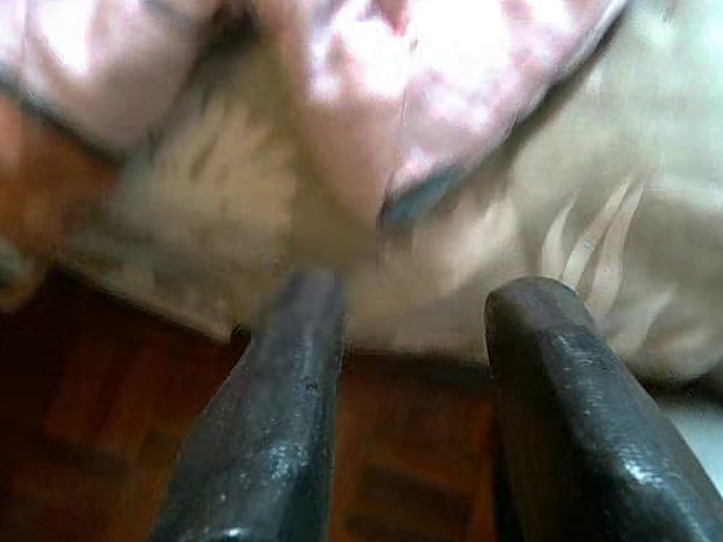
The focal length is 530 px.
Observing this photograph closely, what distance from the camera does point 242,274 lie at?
242mm

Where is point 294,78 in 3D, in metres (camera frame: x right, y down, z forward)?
(-0.022, -0.063, 0.171)

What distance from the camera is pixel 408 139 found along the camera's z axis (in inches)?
7.14

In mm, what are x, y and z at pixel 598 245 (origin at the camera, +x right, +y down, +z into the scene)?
(92, -10, 198)

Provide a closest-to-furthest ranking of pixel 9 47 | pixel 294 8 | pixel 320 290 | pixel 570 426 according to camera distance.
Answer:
pixel 570 426, pixel 320 290, pixel 294 8, pixel 9 47

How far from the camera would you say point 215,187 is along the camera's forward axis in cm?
21.4

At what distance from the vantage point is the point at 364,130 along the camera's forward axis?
0.176m

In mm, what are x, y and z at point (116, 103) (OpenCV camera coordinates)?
(-90, -62, 193)

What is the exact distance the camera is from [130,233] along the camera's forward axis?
235mm

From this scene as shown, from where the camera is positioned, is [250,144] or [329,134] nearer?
[329,134]

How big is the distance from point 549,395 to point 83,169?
0.197 m

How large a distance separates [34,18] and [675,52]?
0.797 ft

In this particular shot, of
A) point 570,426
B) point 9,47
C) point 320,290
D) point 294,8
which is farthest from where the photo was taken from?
point 9,47

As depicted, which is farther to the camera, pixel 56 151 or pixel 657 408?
pixel 56 151

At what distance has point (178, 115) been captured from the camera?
20.4 centimetres

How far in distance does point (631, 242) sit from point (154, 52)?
0.191 meters

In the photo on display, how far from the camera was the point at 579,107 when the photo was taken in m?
0.200

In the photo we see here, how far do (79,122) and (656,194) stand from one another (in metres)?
0.216

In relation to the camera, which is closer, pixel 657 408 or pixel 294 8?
pixel 657 408

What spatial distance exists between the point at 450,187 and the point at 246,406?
5.91 inches

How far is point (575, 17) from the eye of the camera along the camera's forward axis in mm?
190

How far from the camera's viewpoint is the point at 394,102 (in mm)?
179

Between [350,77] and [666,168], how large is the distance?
0.404ft
